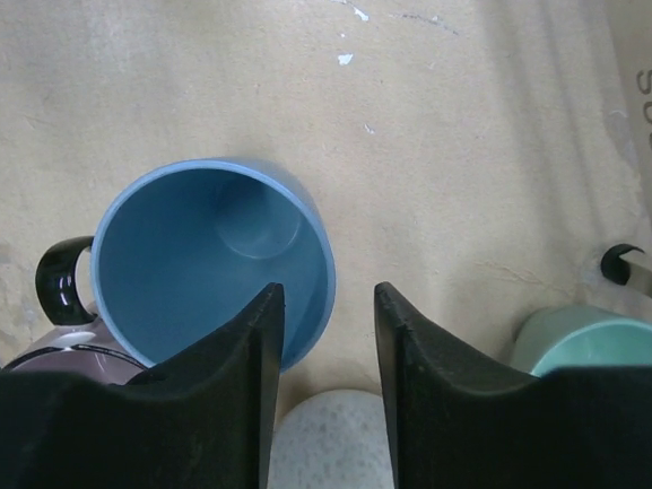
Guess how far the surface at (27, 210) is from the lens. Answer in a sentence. Its depth is about 242 millimeters.
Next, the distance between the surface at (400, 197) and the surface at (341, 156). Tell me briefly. Approximately 39 millimeters.
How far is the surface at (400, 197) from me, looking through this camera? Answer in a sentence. The camera is 241 millimeters from the surface at (400, 197).
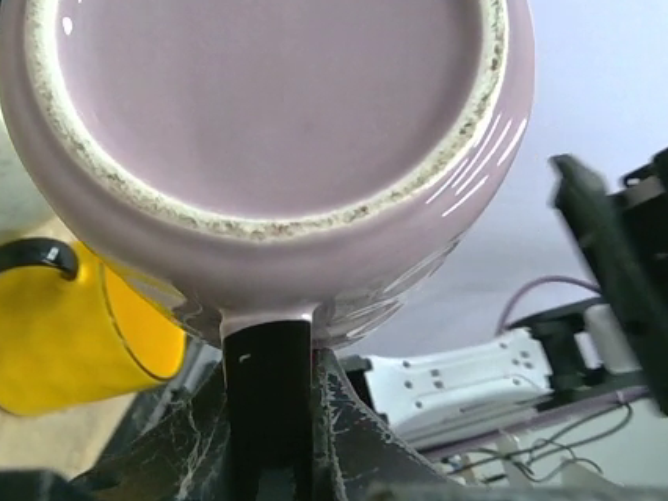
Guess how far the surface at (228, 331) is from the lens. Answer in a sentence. Its depth is about 90 millimeters.
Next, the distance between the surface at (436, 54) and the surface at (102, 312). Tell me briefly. Approximately 234 millimeters.
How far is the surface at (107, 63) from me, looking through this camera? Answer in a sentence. The camera is 89 millimeters from the surface at (107, 63).
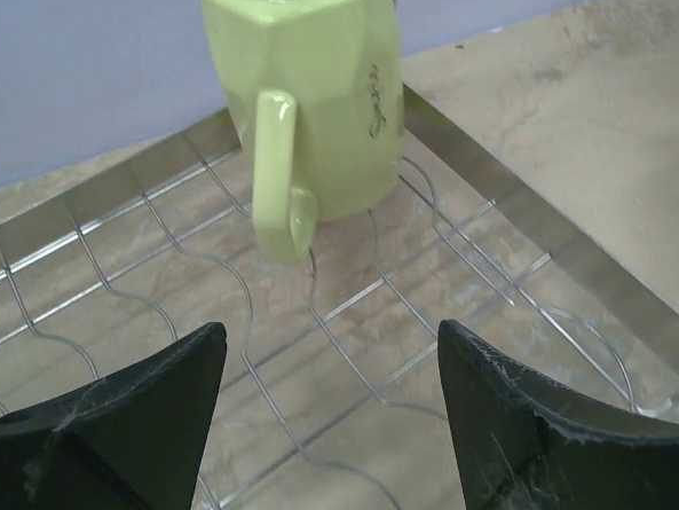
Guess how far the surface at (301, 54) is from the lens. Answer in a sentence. Its depth is about 152 millimeters.
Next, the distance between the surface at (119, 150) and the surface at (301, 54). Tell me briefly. Approximately 244 millimeters.
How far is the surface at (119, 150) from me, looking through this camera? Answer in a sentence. The camera is 341 millimeters from the surface at (119, 150).
